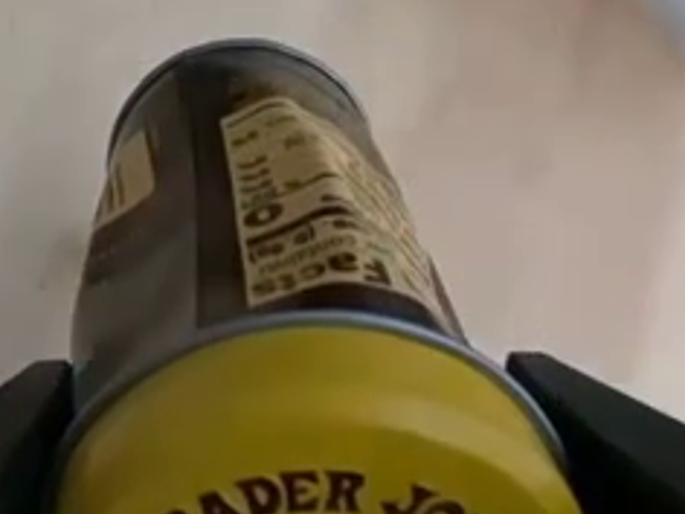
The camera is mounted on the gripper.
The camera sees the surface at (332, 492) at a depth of 7.1 centimetres.
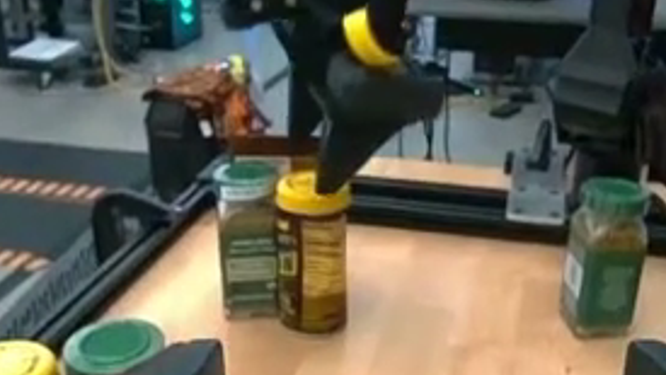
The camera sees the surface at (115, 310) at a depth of 58.0 centimetres.
